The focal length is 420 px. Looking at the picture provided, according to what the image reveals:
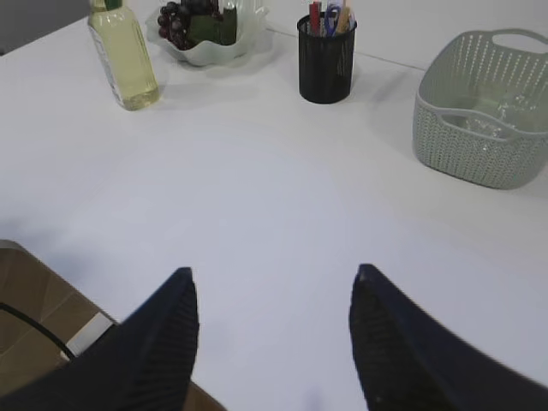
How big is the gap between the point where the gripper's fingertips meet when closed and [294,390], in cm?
25.5

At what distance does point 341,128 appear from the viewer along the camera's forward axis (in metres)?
0.576

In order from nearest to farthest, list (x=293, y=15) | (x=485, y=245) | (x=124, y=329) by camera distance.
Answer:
(x=124, y=329), (x=485, y=245), (x=293, y=15)

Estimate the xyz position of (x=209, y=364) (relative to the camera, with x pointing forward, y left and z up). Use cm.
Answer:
(35.5, 5.6, -14.7)

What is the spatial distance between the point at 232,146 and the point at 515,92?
1.292 feet

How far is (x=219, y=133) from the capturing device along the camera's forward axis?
0.586m

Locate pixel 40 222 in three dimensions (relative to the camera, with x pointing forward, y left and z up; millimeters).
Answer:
(488, 271, -38)

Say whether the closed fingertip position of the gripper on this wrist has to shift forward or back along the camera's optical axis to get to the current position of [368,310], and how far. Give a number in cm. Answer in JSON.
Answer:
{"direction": "back", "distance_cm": 2.0}

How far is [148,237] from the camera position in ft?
1.508

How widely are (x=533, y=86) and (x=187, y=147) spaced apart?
0.468 meters

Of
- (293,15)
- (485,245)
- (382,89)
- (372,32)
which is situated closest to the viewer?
(485,245)

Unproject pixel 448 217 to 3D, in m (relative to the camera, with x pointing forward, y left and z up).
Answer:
(0.453, -0.185, -0.030)

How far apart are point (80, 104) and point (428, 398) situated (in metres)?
0.705

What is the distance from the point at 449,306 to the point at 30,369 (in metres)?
1.189

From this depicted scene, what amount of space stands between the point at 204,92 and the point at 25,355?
99.4 centimetres

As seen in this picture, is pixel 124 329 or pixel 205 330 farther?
pixel 205 330

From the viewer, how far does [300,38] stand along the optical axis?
58.2cm

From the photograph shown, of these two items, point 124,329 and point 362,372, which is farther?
point 362,372

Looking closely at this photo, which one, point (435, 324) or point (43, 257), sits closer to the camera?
point (435, 324)

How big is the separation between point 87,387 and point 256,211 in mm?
411

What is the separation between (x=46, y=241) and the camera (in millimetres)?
466

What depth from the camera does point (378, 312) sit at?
9.4 centimetres

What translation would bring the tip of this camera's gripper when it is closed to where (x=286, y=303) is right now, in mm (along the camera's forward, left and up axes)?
(271, -11, -81)

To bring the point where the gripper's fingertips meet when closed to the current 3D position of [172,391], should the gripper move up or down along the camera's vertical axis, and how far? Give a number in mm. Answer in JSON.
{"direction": "down", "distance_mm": 20}

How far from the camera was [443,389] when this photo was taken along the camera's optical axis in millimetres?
64

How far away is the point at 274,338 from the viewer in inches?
14.49

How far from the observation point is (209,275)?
0.420 metres
